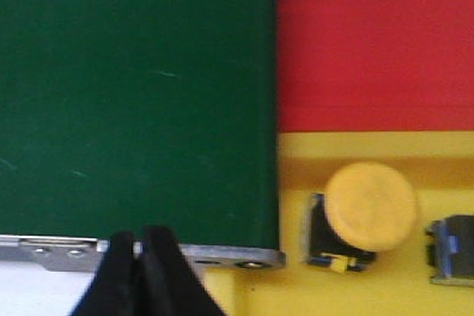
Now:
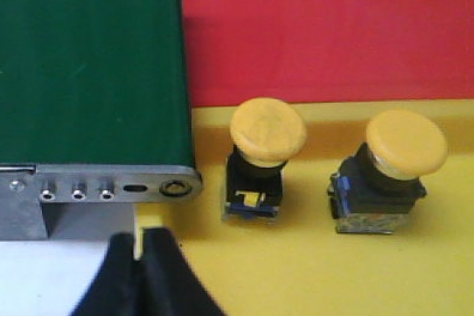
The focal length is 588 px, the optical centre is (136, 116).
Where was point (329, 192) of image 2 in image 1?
[428, 231]
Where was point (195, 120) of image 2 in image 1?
[282, 150]
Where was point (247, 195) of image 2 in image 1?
[335, 258]
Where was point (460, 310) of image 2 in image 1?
out of view
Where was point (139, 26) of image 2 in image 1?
[222, 46]
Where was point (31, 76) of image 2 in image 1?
[94, 114]
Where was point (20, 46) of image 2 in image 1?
[82, 71]
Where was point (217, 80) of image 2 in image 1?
[308, 76]
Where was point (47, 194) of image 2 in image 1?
hidden
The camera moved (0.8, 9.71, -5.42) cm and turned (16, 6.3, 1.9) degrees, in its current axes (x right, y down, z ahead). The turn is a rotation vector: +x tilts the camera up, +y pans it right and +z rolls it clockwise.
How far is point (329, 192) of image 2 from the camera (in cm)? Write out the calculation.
Match in image 1: (428, 231)
Lens distortion: small
Corrected for the turn = (428, 231) rotated by (-16, -6.3, -1.9) degrees = (381, 396)
Shift in y = 396 - 192 = 204 px
Pixels from centre = 396 - 116 = 280 px
Depth = (focal length × move down - pixels from centre × move ahead) / shift = (588 × 9.71 - 280 × (-5.42)) / 204 = (5709.48 - (-1517.6)) / 204 = 7227.08 / 204 = 35.4 cm
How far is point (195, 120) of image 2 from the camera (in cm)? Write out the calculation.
Match in image 1: (282, 150)
Lens distortion: small
Corrected for the turn = (282, 150) rotated by (-16, -6.3, -1.9) degrees = (225, 315)
Shift in y = 315 - 120 = 195 px
Pixels from centre = 315 - 116 = 199 px
Depth = (focal length × move down - pixels from centre × move ahead) / shift = (588 × 9.71 - 199 × (-5.42)) / 195 = (5709.48 - (-1078.58)) / 195 = 6788.06 / 195 = 34.8 cm
